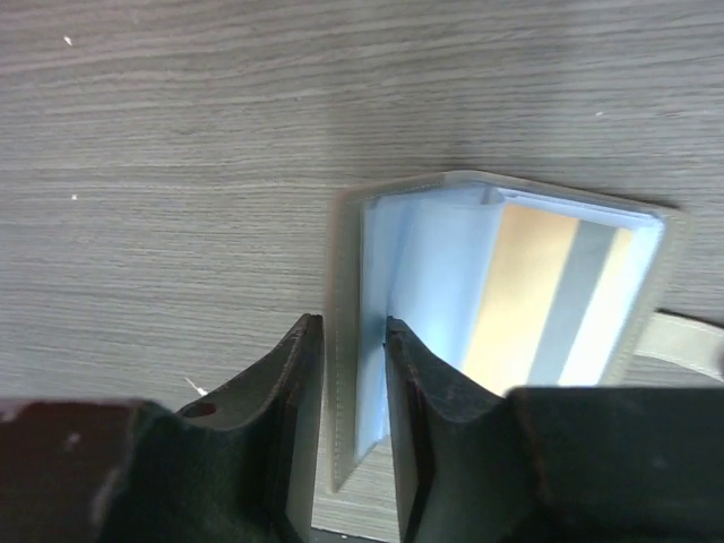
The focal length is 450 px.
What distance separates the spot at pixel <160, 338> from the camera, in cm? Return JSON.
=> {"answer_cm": 24.9}
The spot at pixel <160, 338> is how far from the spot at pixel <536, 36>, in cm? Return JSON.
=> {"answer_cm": 23.2}
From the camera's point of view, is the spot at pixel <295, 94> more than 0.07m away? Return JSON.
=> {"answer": true}
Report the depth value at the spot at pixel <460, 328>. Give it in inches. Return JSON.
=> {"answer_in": 7.8}
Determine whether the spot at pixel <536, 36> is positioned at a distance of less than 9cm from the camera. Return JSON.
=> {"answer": false}
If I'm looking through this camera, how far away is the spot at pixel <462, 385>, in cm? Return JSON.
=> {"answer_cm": 8.8}
